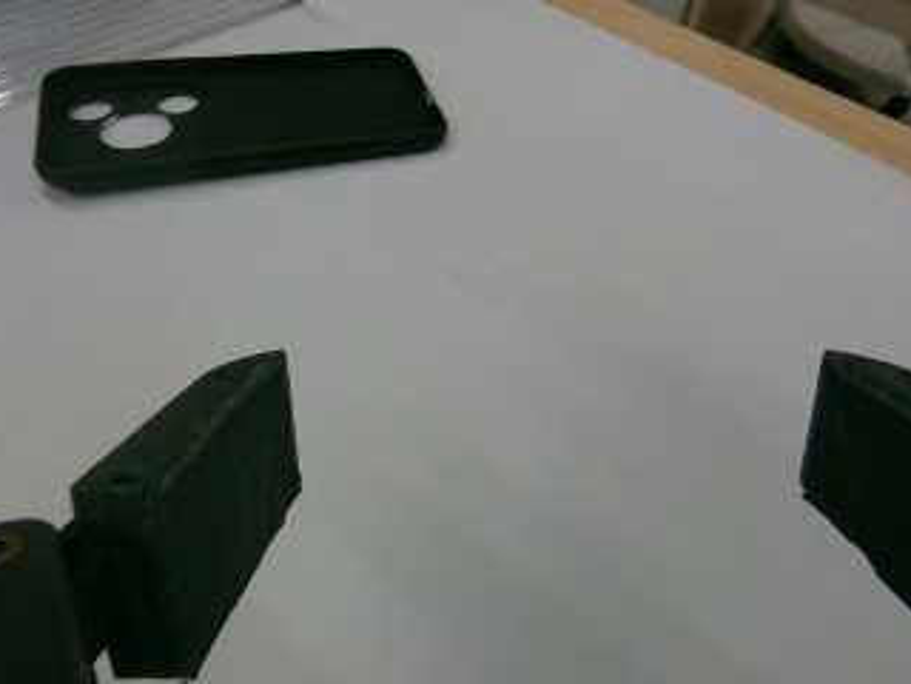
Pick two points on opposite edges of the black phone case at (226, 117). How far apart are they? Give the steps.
Physical size: about 17.0 cm
Edges: (38, 133), (433, 101)
Size in the image = sqrt((433 - 38)^2 + (133 - 101)^2) = 396 px
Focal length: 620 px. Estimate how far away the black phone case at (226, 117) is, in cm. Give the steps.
Distance = focal length * physical size / size in the image = 620 * 17.0 / 396 = 26.6 cm
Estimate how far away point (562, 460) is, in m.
0.193
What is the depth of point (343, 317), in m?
0.218
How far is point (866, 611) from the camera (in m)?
0.172
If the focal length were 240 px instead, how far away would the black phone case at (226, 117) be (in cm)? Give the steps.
Distance = focal length * physical size / size in the image = 240 * 17.0 / 396 = 10.3 cm
